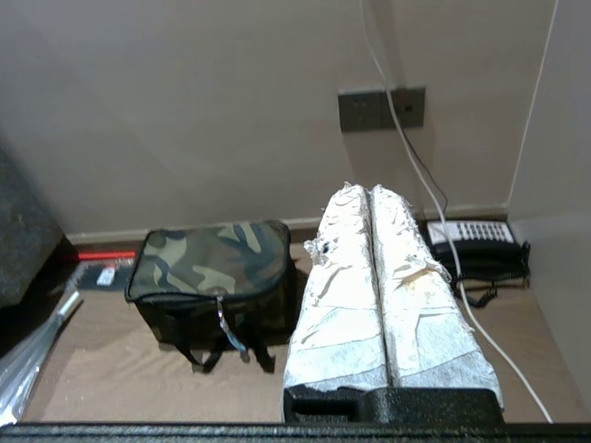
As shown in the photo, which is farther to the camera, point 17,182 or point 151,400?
point 17,182

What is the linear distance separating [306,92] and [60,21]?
45.1 cm

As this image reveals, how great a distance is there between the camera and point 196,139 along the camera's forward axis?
34.74 inches

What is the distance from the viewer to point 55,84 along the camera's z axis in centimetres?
82.2

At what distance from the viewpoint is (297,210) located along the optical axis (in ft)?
3.266

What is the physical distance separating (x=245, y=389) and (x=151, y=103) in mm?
601

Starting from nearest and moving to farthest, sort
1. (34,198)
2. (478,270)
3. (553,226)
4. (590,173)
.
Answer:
(590,173), (553,226), (478,270), (34,198)

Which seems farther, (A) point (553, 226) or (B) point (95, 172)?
(B) point (95, 172)

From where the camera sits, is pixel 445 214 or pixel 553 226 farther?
pixel 445 214

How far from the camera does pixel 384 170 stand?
0.896m

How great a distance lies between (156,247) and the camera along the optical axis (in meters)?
0.859

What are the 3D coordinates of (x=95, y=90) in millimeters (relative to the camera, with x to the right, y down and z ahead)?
(-394, -259, 823)

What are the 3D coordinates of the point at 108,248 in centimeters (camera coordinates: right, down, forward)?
(-50.1, 7.2, 112.0)

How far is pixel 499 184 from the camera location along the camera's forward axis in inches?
35.39

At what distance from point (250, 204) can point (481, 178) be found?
1.828ft

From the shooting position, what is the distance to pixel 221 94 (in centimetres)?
80.7

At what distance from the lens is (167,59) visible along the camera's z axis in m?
0.770

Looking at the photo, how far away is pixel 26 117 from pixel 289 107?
54.9 cm

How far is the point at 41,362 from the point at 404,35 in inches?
39.22

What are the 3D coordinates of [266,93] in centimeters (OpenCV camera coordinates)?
(-5.6, -25.4, 79.7)

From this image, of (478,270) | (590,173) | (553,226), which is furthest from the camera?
(478,270)

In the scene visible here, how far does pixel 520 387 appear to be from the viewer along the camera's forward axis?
2.243 ft

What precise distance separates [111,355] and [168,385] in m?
0.170
